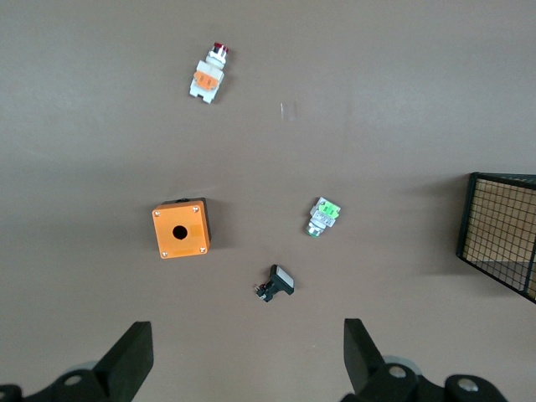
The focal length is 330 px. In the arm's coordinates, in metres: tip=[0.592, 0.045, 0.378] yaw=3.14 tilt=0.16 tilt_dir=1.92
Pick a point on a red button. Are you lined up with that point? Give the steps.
Red button: pixel (208, 78)
Where the gripper would land: (251, 188)
Error right in the picture ~ -0.057 m
Error up in the picture ~ 0.171 m
Picture right, in the arm's axes = (cos(yaw), sin(yaw)) = (cos(3.14), sin(3.14)) = (-1.000, 0.002)
Picture up, in the arm's axes = (-sin(yaw), cos(yaw)) = (-0.002, -1.000)
Move = error right * picture right + error up * picture up = -0.057 * (-1.000, 0.002) + 0.171 * (-0.002, -1.000) = (0.057, -0.171) m
Goal = tip + move = (0.592, 0.045) + (0.057, -0.171) = (0.649, -0.126) m
Distance to move = sqrt(0.057**2 + (-0.171)**2) = 0.180 m
Lined up (within 0.02 m)? 0.180 >= 0.02, so no
